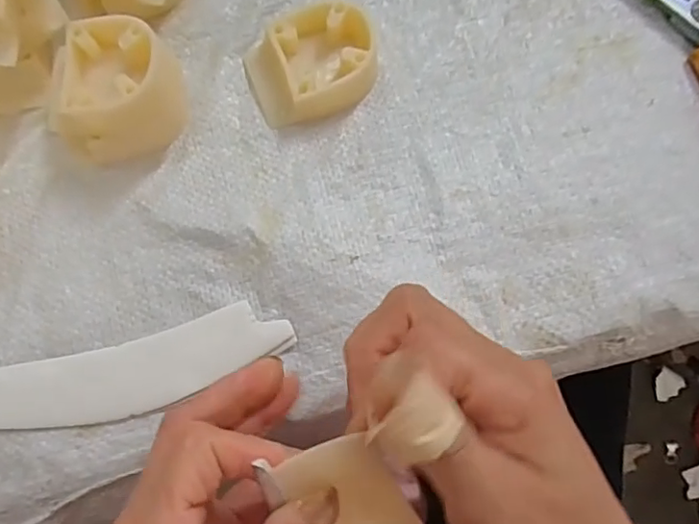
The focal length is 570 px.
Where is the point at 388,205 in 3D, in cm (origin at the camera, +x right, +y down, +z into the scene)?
(1.7, -2.6, 29.6)

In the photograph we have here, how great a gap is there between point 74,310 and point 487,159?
8.52 inches

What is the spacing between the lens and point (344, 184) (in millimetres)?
296

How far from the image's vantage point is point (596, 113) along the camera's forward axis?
1.062 ft

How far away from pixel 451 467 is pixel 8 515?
0.208 m

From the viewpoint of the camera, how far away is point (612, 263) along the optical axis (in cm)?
30.0

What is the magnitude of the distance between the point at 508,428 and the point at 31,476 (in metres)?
0.207

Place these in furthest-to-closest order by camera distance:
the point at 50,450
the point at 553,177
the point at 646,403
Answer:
the point at 646,403, the point at 553,177, the point at 50,450

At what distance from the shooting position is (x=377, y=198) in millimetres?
296

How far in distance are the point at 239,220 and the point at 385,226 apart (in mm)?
71

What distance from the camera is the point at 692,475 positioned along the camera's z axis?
0.993 meters

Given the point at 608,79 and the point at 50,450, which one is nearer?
the point at 50,450

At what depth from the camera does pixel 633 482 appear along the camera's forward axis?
3.253 feet

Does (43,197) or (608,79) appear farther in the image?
(608,79)

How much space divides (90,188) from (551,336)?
0.234 m

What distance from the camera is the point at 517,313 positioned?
0.288 m

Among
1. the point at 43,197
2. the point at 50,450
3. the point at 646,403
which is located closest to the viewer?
the point at 50,450

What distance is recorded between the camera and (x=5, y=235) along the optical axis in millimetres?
268

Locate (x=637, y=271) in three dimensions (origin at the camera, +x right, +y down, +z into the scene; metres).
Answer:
(0.133, 0.008, 0.300)

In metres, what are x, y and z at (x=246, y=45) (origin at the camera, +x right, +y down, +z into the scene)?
(-0.056, -0.111, 0.314)

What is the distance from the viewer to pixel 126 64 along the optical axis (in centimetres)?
26.3

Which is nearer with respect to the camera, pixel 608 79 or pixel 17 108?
pixel 17 108

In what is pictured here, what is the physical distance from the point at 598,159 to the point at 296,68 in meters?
0.154
